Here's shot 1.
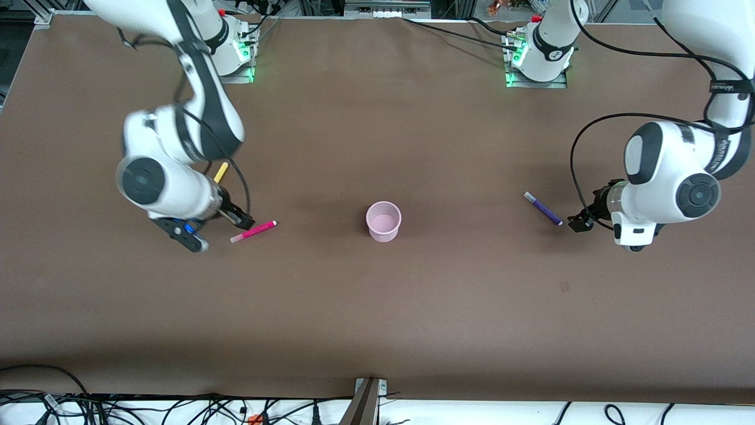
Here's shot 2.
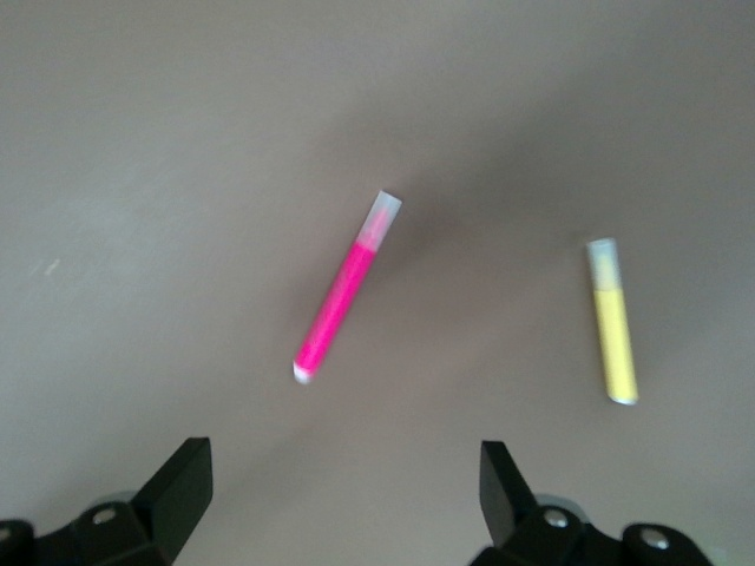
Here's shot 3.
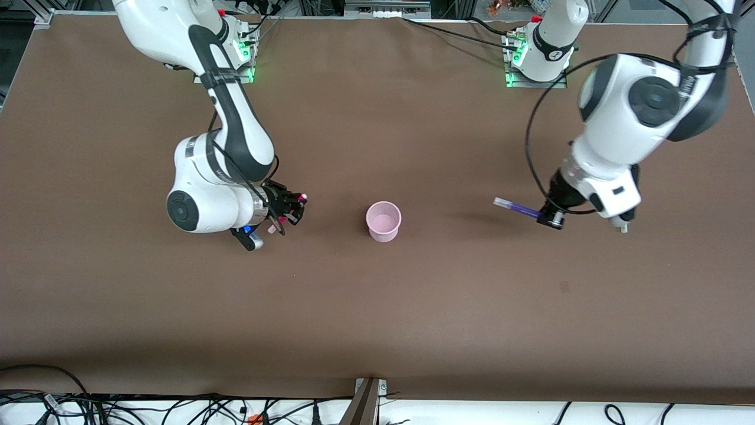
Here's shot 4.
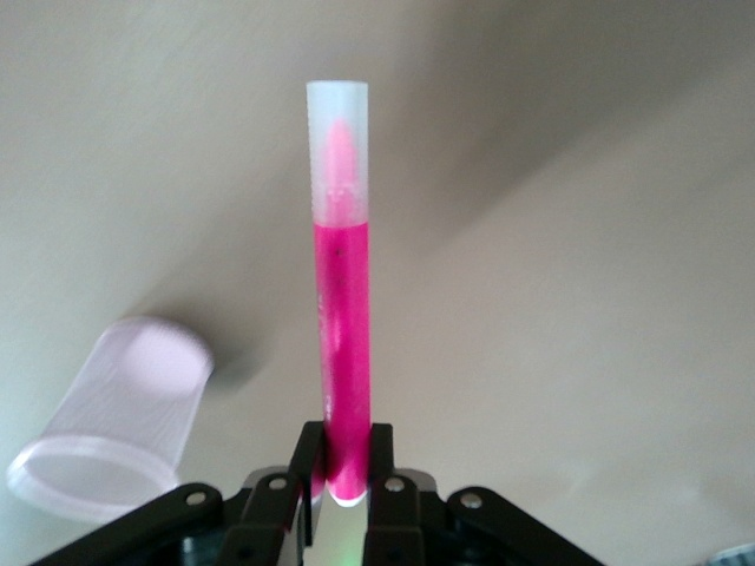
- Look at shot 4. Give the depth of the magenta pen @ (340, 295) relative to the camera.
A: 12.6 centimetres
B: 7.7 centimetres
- A
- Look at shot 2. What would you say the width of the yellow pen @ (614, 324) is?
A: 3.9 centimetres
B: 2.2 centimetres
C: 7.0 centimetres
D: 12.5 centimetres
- B
